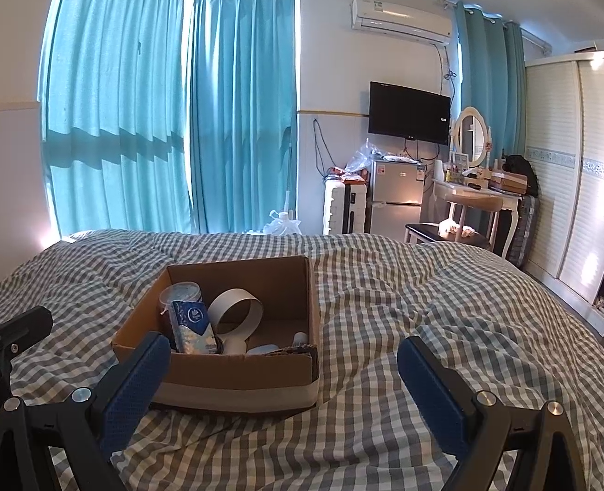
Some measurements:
The distance from the camera to the surface at <240, 21> is 1.88 metres.
The scene depth at the surface at <269, 203> is 2.49 metres.
The distance between the camera and the surface at <472, 281> comes out to 0.50 metres.
